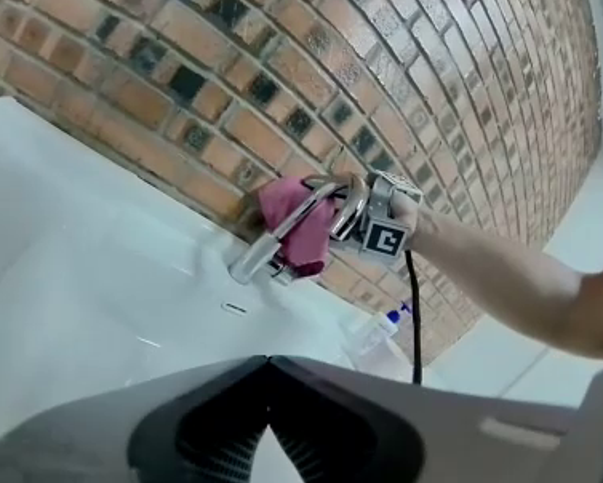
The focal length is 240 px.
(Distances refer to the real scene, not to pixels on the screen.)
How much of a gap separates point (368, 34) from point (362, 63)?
52 mm

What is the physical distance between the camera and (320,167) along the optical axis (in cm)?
43.2

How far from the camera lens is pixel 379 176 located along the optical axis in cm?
38.4

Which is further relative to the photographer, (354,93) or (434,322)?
(434,322)

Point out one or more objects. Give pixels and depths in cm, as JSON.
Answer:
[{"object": "pink cloth", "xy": [307, 247], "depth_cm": 38.5}]

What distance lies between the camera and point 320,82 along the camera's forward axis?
1.144 feet

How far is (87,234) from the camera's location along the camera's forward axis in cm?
24.7

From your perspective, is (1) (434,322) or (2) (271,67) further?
(1) (434,322)

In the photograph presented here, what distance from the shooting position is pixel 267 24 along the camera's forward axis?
276 mm

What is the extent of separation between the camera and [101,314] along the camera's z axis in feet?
0.81

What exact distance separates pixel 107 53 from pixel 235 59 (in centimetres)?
19.1

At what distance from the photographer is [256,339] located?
1.354 ft

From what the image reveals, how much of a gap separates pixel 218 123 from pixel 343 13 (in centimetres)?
27.1

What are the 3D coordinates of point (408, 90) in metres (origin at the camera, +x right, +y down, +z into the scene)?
(0.212, -0.281, 0.404)

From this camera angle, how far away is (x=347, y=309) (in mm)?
658

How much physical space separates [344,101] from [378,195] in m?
0.17

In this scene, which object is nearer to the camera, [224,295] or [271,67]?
[271,67]

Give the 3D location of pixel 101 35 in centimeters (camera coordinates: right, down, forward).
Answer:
(-26.7, -29.3, 19.8)
